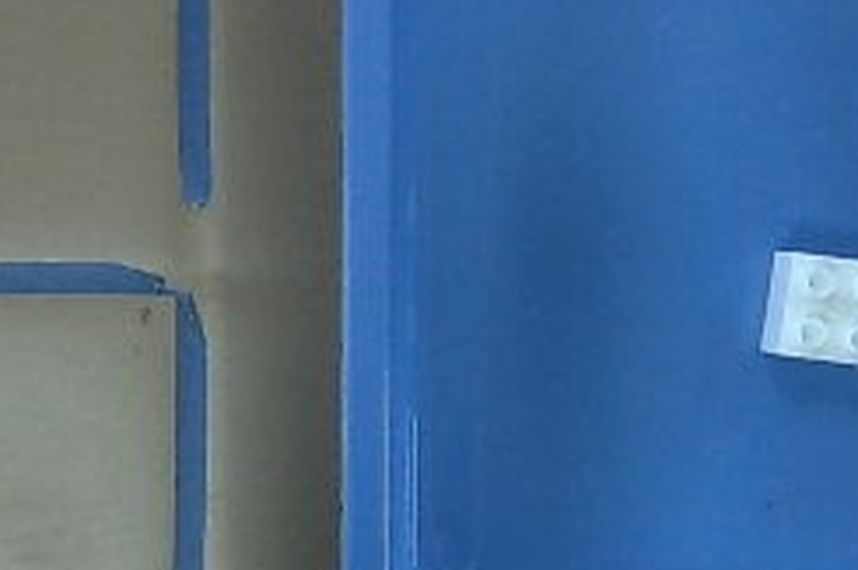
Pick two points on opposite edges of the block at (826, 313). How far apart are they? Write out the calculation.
Real size ≈ 3.2 cm
Edges: (820, 362), (835, 258)
Size in the image = √((835 - 820)² + (362 - 258)²) = 105 px
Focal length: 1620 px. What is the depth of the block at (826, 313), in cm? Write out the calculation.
Depth = focal length · real size / size in the image = 1620 · 3.2 / 105 = 49.4 cm
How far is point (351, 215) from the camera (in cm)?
48.7
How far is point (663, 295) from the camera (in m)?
0.52
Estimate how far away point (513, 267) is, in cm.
52.0
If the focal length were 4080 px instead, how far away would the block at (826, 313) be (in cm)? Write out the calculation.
Depth = focal length · real size / size in the image = 4080 · 3.2 / 105 = 124.3 cm
